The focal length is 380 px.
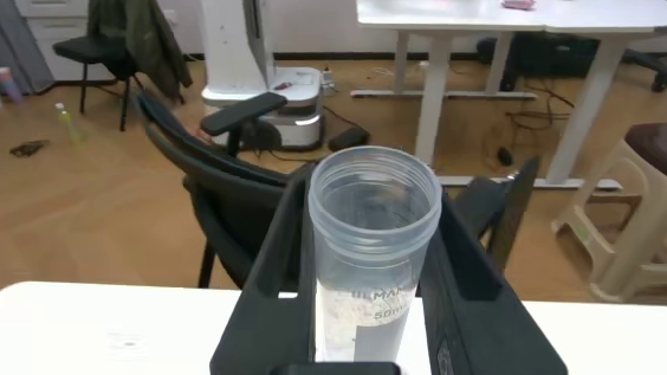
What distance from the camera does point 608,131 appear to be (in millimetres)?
2086

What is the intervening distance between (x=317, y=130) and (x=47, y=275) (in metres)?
1.249

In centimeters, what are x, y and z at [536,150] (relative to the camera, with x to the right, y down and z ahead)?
(102.2, -18.4, 193.4)

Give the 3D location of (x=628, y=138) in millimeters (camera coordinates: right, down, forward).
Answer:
(899, -147, 1168)

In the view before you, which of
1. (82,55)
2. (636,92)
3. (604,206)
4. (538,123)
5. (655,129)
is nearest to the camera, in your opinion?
(655,129)

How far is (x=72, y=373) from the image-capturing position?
1.069 feet

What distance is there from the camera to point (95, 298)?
0.388 metres

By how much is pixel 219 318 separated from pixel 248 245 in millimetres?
344

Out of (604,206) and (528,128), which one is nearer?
(604,206)

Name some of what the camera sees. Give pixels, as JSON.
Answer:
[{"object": "empty clear tube", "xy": [373, 263]}]

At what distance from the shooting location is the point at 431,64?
1386mm

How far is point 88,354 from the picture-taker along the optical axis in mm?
340

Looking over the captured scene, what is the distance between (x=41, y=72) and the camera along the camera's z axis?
2.493 metres

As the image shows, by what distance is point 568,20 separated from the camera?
124.6 cm

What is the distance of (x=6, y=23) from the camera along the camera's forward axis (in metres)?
2.253

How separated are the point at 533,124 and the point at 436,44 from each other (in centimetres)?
111.6

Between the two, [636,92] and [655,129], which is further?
[636,92]

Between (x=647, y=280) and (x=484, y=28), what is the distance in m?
0.928
